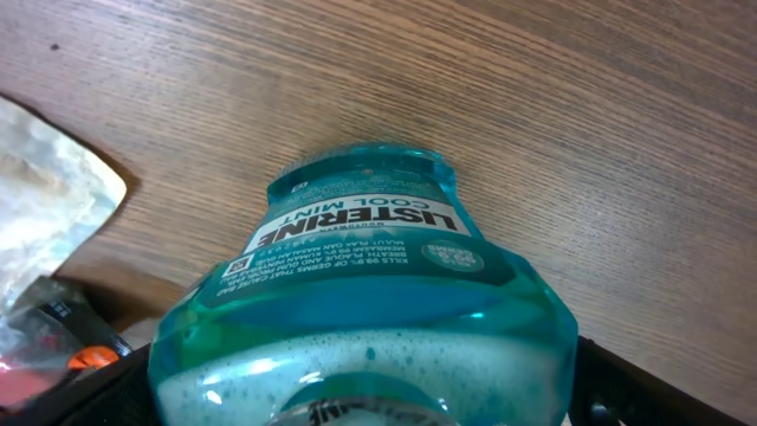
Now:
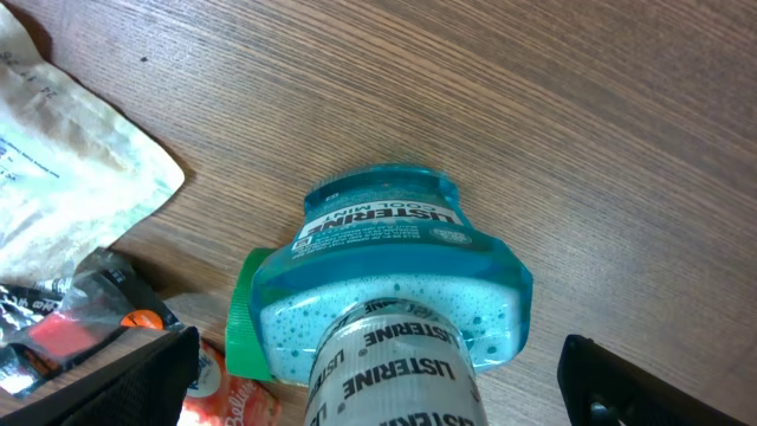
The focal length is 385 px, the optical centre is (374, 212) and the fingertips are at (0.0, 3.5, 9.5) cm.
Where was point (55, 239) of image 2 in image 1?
out of view
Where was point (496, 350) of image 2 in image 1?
out of view
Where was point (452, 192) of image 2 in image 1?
[449, 178]
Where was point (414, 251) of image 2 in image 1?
[398, 288]
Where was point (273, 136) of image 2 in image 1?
[226, 128]
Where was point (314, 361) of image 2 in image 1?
out of view
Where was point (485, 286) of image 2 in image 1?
[506, 350]
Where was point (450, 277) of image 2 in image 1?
[452, 336]
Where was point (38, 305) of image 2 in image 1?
out of view
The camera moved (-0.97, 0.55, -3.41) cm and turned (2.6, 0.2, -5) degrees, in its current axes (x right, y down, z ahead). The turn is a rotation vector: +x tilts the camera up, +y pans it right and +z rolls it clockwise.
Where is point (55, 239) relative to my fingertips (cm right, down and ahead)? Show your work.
Same point in image 1: out of view, so can't triangulate
Depth: about 22.0 cm
Right of the camera: about -18.5 cm
Down from the camera: about 1.6 cm
Offset = (right, down, depth) - fingertips = (-18.5, 1.6, 22.0) - (0.0, 3.5, 9.5) = (-18.5, -1.9, 12.5) cm
Between the fingers? no
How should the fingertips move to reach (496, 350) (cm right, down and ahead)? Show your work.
Same point in image 1: out of view, so can't triangulate
Depth: about 9.3 cm
Right of the camera = (x - centre x) * depth / focal length = (496 - 374) * 9.3 / 385 = 2.9 cm
Down from the camera = (y - centre y) * depth / focal length = (350 - 212) * 9.3 / 385 = 3.3 cm
Offset = (right, down, depth) - fingertips = (2.9, 3.3, 9.3) - (0.0, 3.5, 9.5) = (2.9, -0.2, -0.2) cm
Between the fingers? maybe
